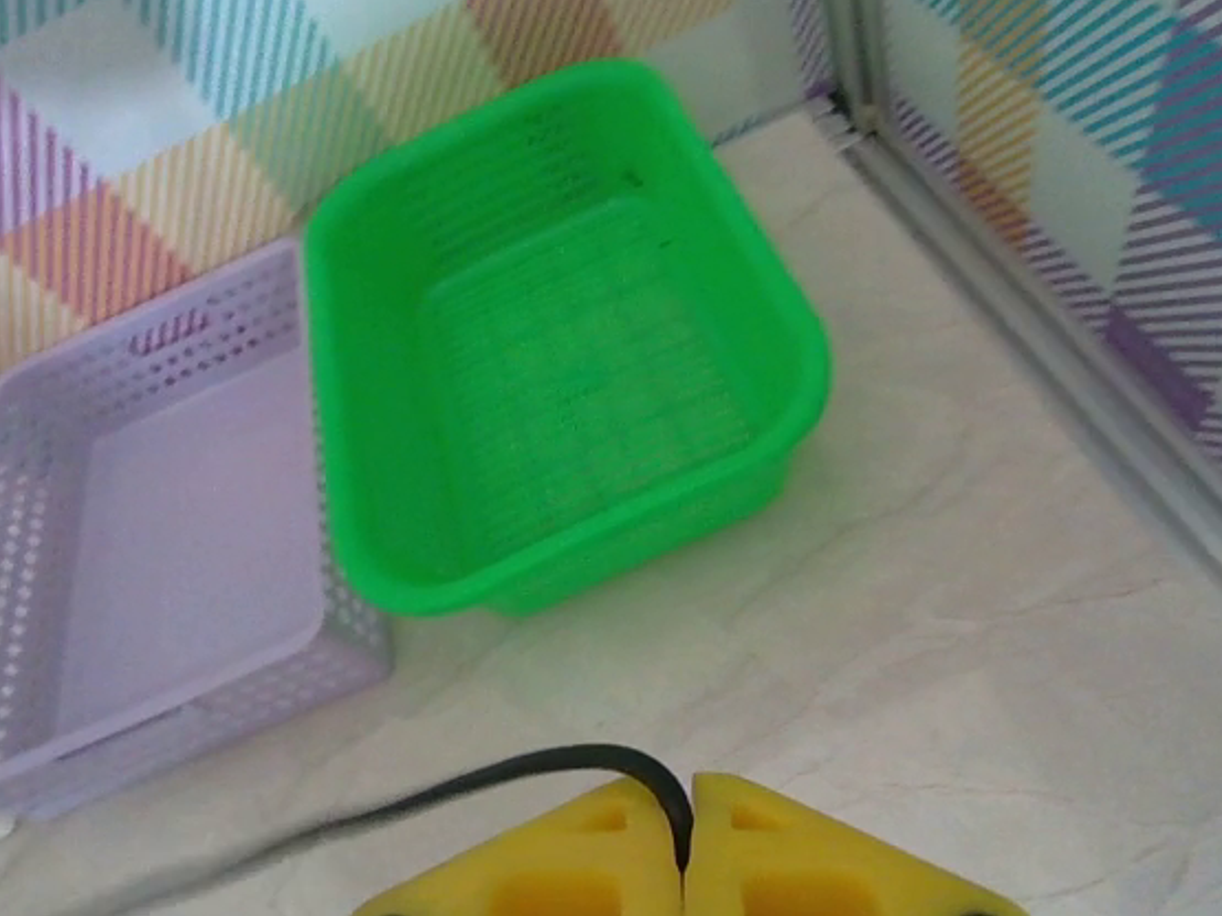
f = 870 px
Before the grasp: does the green basket at pixel (573, 355) fit within a 11 centimetres grip aperture? Reply YES or NO.
NO
For the log: distance between the lilac basket at pixel (166, 608) and the green basket at pixel (573, 355)? Reply in plain English.
Straight-line distance, the lilac basket at pixel (166, 608) to the green basket at pixel (573, 355): 32.0 centimetres.
